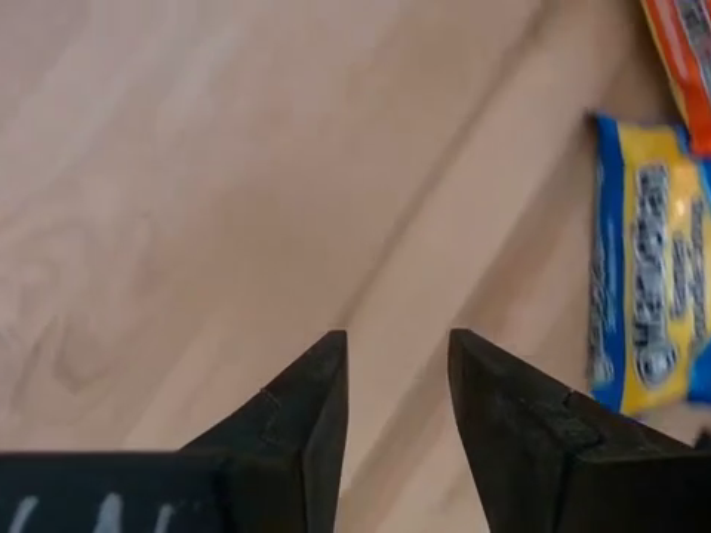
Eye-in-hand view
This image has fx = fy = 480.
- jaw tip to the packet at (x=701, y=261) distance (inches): 6.8
